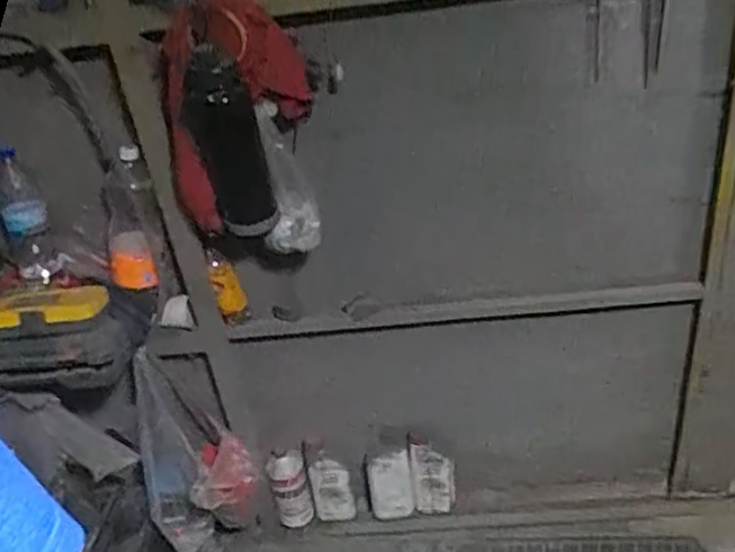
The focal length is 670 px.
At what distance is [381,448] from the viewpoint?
4.681 feet

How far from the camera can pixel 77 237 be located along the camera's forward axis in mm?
1183

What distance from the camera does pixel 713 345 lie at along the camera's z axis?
1.34 meters

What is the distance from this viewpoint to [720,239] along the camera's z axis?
117.5cm

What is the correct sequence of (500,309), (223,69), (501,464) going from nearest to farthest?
(223,69), (500,309), (501,464)

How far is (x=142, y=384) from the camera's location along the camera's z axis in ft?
4.17

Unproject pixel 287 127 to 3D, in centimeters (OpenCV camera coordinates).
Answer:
(-12.9, -24.0, 109.7)

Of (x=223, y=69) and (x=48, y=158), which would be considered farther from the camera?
(x=48, y=158)

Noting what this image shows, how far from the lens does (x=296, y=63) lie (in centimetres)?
101.3

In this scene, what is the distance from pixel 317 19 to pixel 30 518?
92.5 centimetres

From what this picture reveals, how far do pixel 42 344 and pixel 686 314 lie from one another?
115.3 cm

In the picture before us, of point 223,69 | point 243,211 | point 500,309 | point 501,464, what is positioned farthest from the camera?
point 501,464

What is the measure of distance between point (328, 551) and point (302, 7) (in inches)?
43.28

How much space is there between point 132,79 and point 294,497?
0.90 m

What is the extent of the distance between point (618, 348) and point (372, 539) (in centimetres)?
67.0

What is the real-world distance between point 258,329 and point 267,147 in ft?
1.25

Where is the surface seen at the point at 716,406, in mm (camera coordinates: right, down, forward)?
(729, 272, 1387)

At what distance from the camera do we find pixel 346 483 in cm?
147.6

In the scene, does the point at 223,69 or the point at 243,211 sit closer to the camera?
the point at 223,69

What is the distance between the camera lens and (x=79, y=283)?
3.972ft

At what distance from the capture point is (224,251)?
4.101 ft

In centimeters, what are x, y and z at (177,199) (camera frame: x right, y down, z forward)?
(-31.1, -12.4, 111.4)

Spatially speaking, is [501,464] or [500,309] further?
[501,464]
